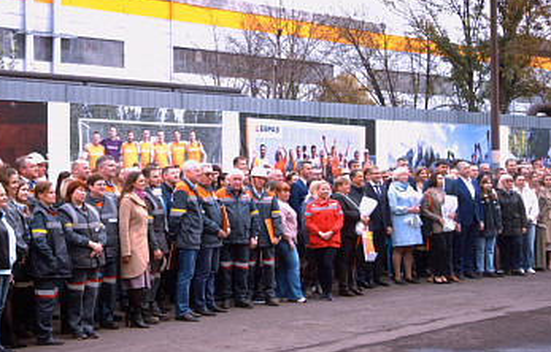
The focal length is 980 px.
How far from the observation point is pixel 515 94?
135 ft

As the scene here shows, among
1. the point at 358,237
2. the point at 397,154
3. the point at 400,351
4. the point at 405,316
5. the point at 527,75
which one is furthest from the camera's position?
the point at 527,75

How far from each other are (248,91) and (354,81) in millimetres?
5078

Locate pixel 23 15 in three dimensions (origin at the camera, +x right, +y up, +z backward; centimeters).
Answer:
(-1192, 760, -4517)

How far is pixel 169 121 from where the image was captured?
59.4 ft

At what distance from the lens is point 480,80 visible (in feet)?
127

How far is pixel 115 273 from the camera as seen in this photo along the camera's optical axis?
12182 mm

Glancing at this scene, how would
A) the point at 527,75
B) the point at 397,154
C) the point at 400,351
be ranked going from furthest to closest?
the point at 527,75 > the point at 397,154 > the point at 400,351

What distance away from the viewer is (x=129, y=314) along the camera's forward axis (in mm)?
12587

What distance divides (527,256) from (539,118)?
29.6 feet

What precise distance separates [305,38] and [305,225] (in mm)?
28613

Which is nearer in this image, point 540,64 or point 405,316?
point 405,316

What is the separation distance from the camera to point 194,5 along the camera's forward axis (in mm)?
50761

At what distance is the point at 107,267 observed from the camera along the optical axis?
12.1 meters

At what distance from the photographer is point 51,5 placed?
4593 cm

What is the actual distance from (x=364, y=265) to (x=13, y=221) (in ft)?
24.7

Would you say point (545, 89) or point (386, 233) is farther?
point (545, 89)

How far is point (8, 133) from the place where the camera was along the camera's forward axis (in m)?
15.4

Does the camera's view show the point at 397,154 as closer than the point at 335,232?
No

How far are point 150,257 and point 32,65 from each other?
110ft

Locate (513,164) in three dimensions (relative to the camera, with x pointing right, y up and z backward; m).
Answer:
(4.87, 0.25, -20.34)

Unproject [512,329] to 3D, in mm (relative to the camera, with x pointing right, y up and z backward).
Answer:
(2756, -1784, -11696)

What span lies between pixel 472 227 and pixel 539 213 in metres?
2.37
